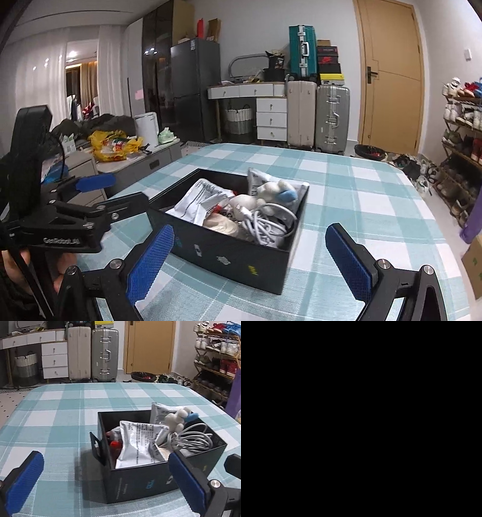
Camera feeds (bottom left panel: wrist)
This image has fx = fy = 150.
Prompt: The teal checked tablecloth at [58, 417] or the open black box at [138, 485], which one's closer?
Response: The open black box.

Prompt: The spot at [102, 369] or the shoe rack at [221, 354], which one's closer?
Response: The shoe rack at [221, 354].

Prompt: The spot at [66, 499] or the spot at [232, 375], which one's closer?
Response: The spot at [66, 499].

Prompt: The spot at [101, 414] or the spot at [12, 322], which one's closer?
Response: The spot at [101, 414].

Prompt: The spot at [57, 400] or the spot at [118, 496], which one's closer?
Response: The spot at [118, 496].

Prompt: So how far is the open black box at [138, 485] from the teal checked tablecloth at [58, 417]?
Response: 27 cm.

